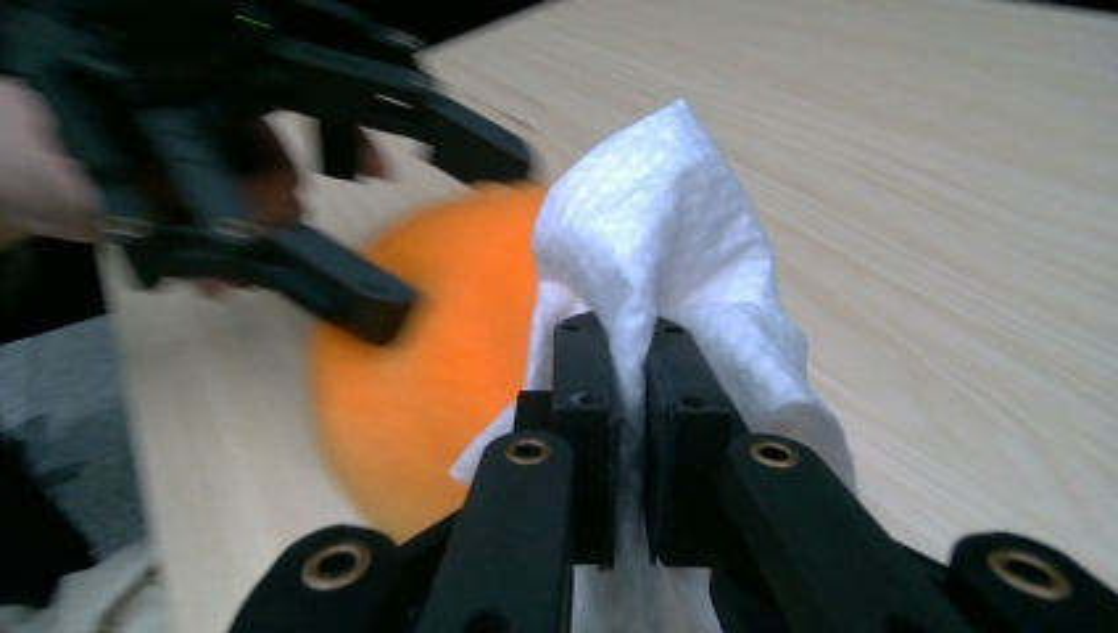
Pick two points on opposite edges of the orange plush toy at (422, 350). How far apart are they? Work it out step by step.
Real span ≈ 8.5 cm
Endpoints: (350, 492), (505, 189)
Span in pixels = sqrt((505 - 350)^2 + (492 - 189)^2) = 340 px
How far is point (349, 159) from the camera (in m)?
0.21
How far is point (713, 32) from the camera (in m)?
0.45
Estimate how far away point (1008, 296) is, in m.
0.23
